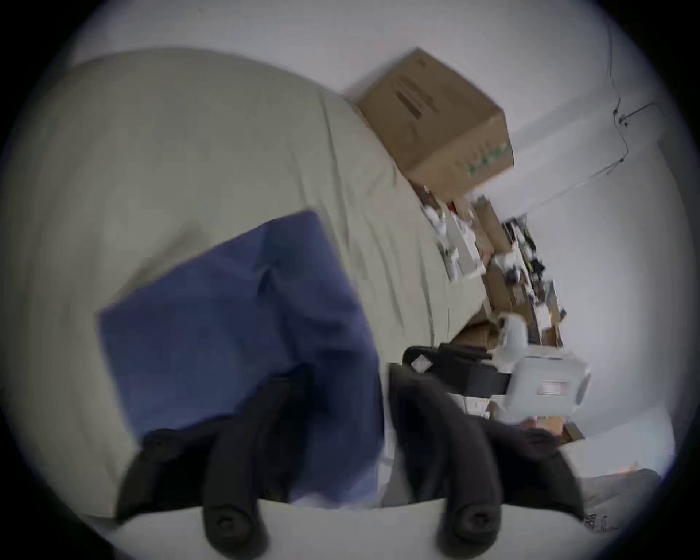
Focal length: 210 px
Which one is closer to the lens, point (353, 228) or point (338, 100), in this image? Pretty sure it's point (353, 228).
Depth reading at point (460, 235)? 28.9 in.
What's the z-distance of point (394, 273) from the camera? Point (394, 273) sits about 15.8 in away.
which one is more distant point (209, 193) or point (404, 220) Point (404, 220) is the farther one.
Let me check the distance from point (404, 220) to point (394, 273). Close to 8.1 in.
